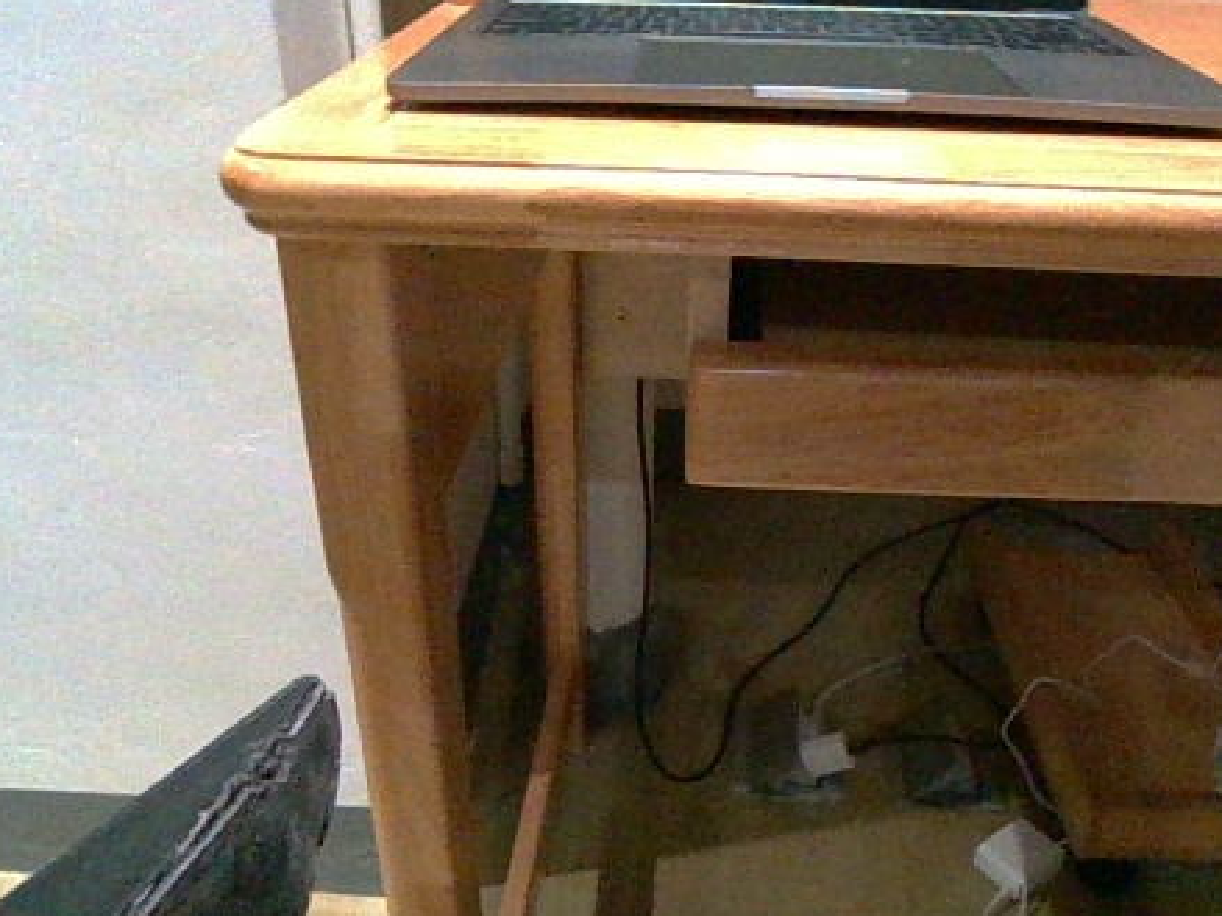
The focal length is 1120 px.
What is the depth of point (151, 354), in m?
0.693
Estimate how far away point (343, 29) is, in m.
0.659
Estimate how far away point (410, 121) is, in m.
0.363
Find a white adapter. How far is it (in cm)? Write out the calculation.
Location: (1017, 856)
Opposite edges: (996, 830), (1043, 885)
Size in pixels = √((1043 − 996)² + (885 − 830)²) = 72 px
Actual size ≈ 6.3 cm
Distance from the camera = focal length × actual size / size in pixels = 1120 × 6.3 / 72 = 98.0 cm
